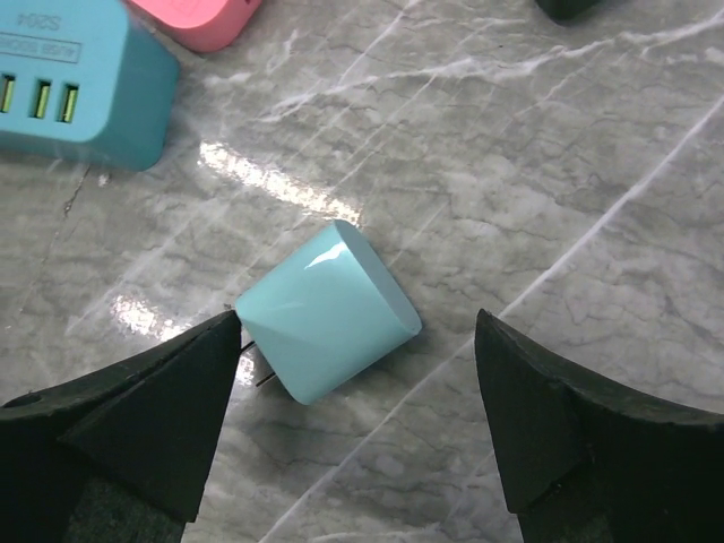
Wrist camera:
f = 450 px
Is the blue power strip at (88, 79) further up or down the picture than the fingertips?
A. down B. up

B

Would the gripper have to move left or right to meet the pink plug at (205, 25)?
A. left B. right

A

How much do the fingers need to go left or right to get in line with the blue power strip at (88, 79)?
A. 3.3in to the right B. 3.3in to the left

B

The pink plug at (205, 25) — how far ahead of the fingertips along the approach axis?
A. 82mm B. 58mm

A

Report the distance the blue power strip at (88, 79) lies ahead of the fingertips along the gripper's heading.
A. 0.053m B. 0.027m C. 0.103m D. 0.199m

A

